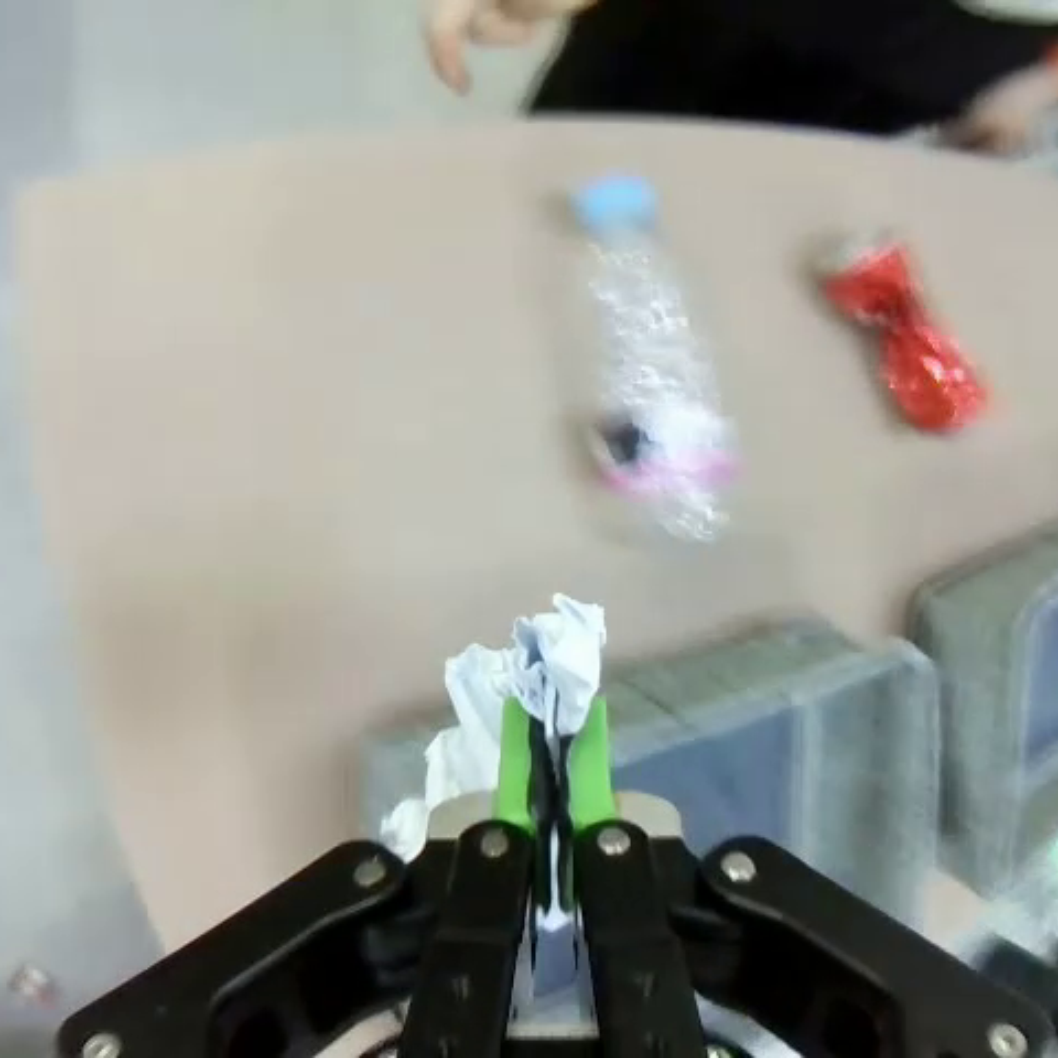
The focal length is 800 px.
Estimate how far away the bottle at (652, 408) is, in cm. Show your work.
True size: about 16.5 cm
Opposite edges: (581, 191), (696, 538)
Apparent size = sqrt((696 - 581)^2 + (538 - 191)^2) = 366 px
Distance from the camera = focal length * true size / apparent size = 800 * 16.5 / 366 = 36.1 cm
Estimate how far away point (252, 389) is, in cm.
32.8
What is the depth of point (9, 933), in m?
1.050
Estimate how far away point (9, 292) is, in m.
1.009
